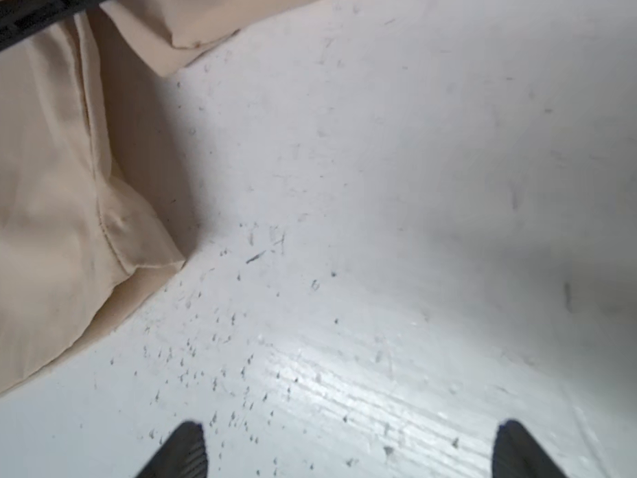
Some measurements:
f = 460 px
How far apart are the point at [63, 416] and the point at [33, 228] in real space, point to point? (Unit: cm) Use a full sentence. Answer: The real-world distance between the point at [63, 416] and the point at [33, 228] is approximately 10.0 centimeters.
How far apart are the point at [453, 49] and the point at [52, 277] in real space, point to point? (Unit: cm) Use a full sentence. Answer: The real-world distance between the point at [453, 49] and the point at [52, 277] is approximately 22.9 centimeters.
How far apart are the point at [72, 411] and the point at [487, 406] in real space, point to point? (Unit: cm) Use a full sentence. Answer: The real-world distance between the point at [72, 411] and the point at [487, 406] is approximately 23.0 centimeters.
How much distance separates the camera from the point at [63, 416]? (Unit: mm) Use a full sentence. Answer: The distance from the camera to the point at [63, 416] is 283 millimeters.
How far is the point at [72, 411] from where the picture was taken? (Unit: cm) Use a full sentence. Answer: From the lens, the point at [72, 411] is about 27.7 centimeters away.
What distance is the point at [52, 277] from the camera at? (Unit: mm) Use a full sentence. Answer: The camera is separated from the point at [52, 277] by 259 millimeters.
